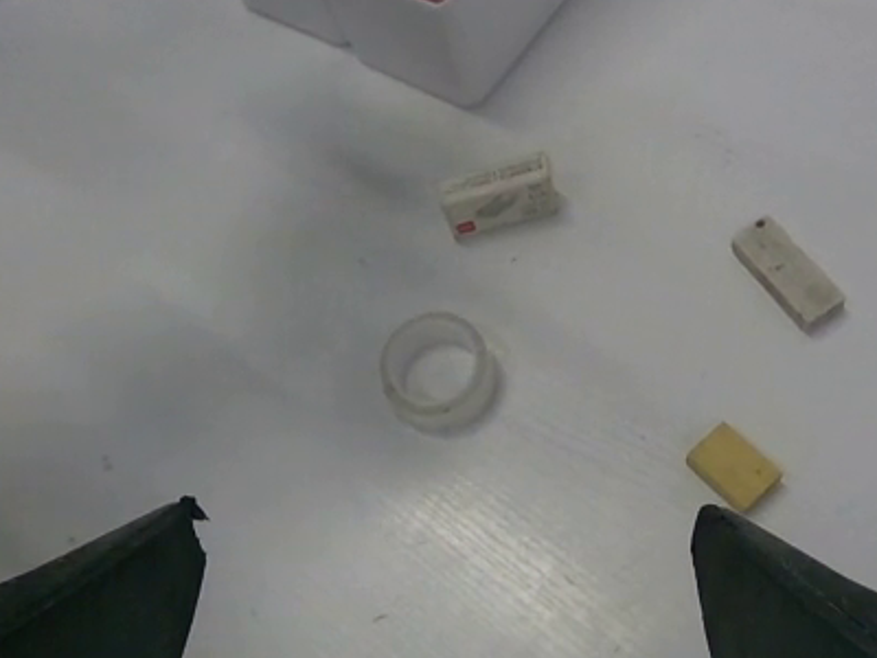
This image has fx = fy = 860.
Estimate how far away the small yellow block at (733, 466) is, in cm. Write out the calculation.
True span ~ 3.4 cm
Endpoints: (703, 439), (766, 497)
Span in pixels = sqrt((766 - 703)**2 + (497 - 439)**2) = 86 px
Depth = focal length * true span / span in pixels = 860 * 3.4 / 86 = 34.0 cm
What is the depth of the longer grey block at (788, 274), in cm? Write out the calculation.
True span ~ 5.6 cm
Endpoints: (746, 227), (828, 318)
Span in pixels = sqrt((828 - 746)**2 + (318 - 227)**2) = 122 px
Depth = focal length * true span / span in pixels = 860 * 5.6 / 122 = 39.5 cm
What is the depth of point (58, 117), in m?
0.522
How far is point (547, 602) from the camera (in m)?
0.352
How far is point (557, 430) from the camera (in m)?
0.378
